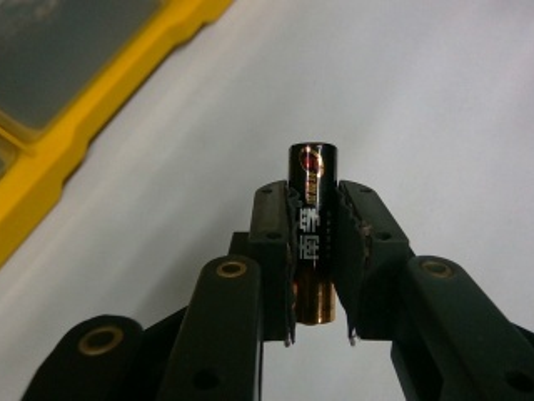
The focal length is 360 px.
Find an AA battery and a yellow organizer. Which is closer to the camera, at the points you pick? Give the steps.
AA battery: pixel (311, 156), depth ≈ 8.8 cm
Yellow organizer: pixel (39, 62), depth ≈ 15.8 cm
Depths: 8.8 < 15.8
Closer: AA battery
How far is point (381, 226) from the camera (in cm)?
7.9
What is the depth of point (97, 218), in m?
0.194
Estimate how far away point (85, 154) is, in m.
0.205
